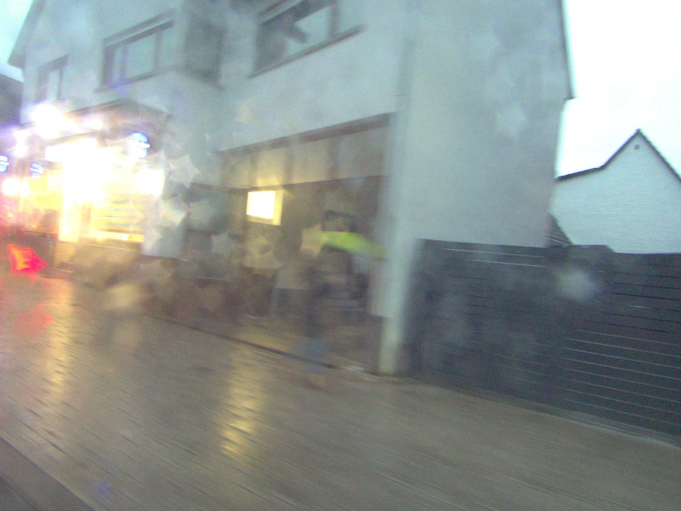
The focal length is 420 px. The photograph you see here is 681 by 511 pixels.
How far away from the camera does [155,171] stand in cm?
858

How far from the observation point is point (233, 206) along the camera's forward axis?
8371mm

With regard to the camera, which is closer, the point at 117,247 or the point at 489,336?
the point at 489,336

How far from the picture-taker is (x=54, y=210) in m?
13.3

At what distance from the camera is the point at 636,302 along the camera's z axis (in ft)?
15.4

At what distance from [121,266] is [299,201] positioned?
4591 mm

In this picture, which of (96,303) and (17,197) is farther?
(17,197)

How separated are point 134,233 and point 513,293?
786cm

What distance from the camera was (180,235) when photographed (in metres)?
8.70

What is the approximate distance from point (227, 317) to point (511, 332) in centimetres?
534

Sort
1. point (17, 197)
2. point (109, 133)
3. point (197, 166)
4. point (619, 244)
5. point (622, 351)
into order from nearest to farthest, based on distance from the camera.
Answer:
point (622, 351), point (197, 166), point (109, 133), point (17, 197), point (619, 244)

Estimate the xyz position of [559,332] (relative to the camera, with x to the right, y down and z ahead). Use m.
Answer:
(2.51, 0.86, 4.96)

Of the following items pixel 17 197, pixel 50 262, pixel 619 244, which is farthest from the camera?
pixel 619 244

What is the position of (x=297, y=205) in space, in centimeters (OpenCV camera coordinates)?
(-115, -127, 1101)

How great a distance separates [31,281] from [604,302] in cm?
1115

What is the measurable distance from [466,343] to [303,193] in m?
6.74

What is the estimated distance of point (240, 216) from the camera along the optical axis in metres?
8.40

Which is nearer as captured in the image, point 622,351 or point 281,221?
point 622,351

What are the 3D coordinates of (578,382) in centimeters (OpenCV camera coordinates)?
(267, 138, 485)

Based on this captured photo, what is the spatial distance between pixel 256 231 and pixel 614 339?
7550 millimetres

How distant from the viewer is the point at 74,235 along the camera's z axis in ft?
37.0

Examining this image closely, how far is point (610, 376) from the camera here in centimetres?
472

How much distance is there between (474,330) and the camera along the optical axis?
5422mm
